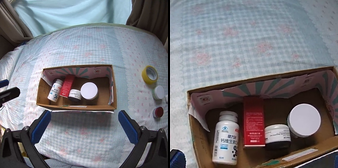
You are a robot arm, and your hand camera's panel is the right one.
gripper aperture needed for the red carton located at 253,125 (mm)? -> 42 mm
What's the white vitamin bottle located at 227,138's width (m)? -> 0.049 m
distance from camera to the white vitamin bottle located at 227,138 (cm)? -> 32.9 cm
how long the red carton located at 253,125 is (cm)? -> 10.5 cm
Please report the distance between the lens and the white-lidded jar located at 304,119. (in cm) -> 35.9 cm
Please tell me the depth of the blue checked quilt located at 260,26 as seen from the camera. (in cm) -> 50.6 cm
